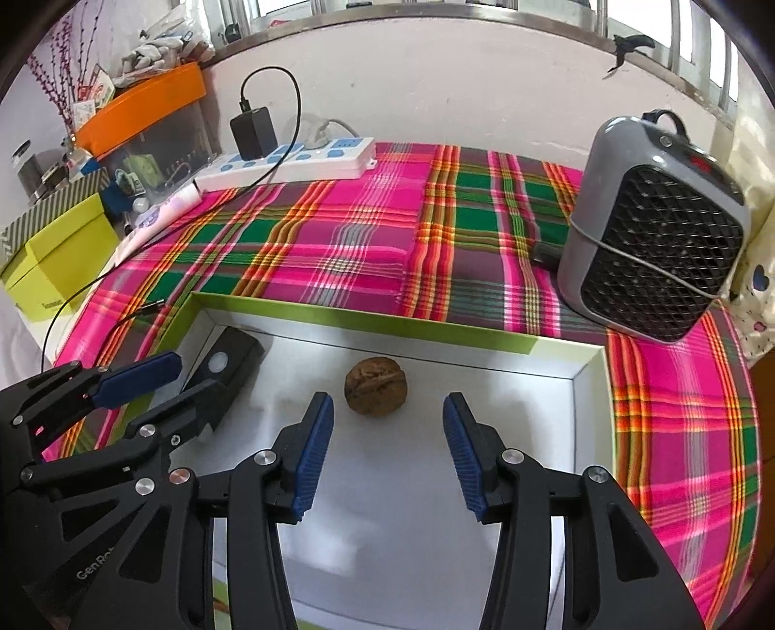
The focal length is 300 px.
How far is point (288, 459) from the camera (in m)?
0.076
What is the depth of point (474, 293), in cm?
18.8
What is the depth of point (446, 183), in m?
0.280
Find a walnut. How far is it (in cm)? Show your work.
Location: (376, 385)
Edges: (344, 393), (406, 381)
Span in pixels = √((406 − 344)² + (393 − 381)²) = 63 px
Real span ≈ 2.9 cm
Depth = focal length × real span / span in pixels = 300 × 2.9 / 63 = 13.8 cm
